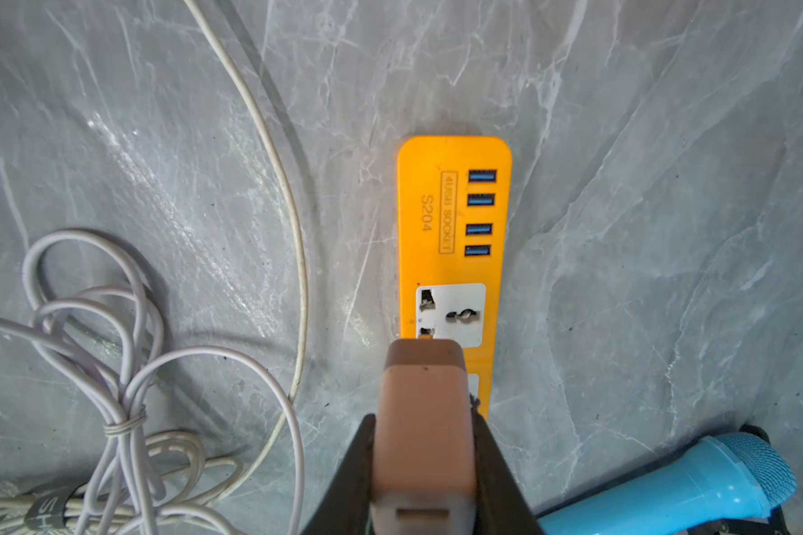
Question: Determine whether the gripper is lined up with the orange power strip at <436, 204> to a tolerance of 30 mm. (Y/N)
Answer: N

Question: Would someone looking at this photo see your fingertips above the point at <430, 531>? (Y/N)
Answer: Y

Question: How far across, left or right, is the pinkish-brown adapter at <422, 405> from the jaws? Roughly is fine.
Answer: left: 1 mm

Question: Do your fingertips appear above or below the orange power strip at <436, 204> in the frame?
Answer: below

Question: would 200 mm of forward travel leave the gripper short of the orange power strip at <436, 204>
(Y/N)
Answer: N

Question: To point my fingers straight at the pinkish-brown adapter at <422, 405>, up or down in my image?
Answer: up

